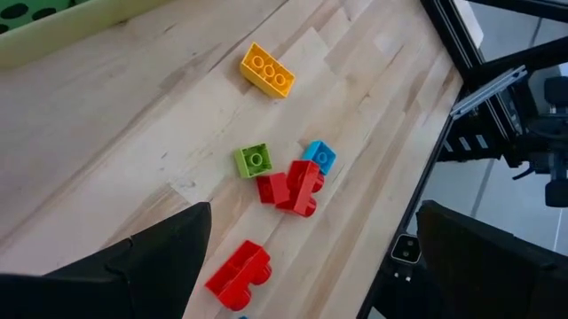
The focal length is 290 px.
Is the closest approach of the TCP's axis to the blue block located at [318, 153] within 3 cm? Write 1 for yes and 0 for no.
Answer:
0
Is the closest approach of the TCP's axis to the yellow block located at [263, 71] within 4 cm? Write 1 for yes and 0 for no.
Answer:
0
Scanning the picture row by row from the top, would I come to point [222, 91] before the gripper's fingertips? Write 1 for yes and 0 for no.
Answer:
1.
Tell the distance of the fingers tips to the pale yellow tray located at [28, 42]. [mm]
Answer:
My estimate: 247 mm.
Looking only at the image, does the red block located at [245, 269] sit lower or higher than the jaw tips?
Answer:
The red block located at [245, 269] is lower in the image.
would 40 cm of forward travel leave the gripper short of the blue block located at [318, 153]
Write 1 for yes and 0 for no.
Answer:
0
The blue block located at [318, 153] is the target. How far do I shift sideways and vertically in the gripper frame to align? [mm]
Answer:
The in-plane displacement from the gripper axis to the blue block located at [318, 153] amounts to 28 mm right and 56 mm down.
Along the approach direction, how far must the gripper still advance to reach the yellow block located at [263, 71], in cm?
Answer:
Roughly 23.8 cm ahead of the tips.
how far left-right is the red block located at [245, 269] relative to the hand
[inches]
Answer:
Roughly 2.0 in left for the red block located at [245, 269].
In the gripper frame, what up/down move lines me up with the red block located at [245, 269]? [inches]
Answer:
The up/down move of the end effector in its own frame that lines it up with the red block located at [245, 269] is 5.5 in down.
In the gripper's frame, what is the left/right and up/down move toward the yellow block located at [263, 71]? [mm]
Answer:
In the gripper frame, pointing the fingers straight at the yellow block located at [263, 71] calls for a shift of 37 mm left and 41 mm up.
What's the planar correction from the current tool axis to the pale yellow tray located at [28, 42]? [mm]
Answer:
The alignment correction needed for the pale yellow tray located at [28, 42] in the gripper frame is 200 mm left and 66 mm up.
